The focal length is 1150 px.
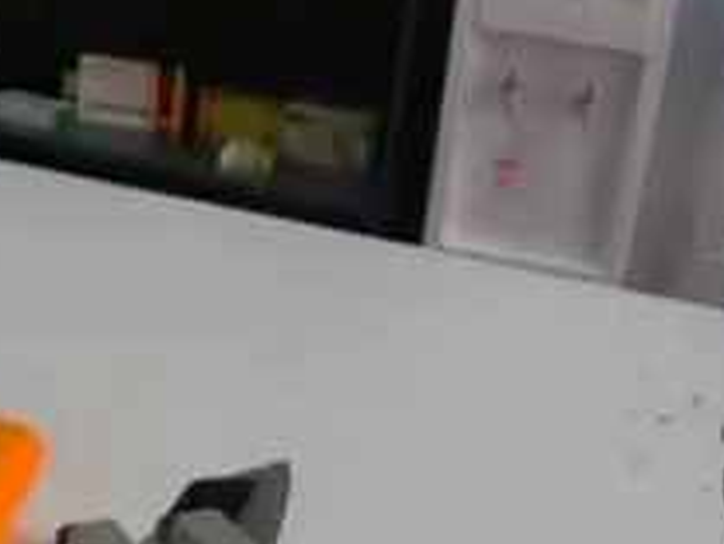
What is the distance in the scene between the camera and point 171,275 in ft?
2.015

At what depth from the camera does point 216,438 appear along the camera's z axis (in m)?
0.472

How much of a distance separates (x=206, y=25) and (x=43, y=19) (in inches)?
12.21

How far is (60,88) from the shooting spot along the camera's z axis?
2119mm

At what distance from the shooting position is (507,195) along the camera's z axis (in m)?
1.647

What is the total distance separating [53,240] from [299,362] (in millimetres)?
178

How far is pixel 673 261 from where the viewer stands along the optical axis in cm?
196.3

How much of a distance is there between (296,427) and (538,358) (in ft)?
0.472

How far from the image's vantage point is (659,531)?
44.4 cm

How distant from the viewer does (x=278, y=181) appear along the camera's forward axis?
1824 millimetres

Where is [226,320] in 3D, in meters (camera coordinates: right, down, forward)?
(-0.065, 0.023, 0.569)

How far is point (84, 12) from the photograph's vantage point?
6.743 feet

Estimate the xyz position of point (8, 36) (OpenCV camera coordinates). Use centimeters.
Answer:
(-63.3, -42.7, 211.1)

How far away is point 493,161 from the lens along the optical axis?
162.7cm

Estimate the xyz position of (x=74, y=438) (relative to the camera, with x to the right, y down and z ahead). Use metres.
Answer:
(-0.111, 0.064, 0.461)

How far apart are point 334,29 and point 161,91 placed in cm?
31.4
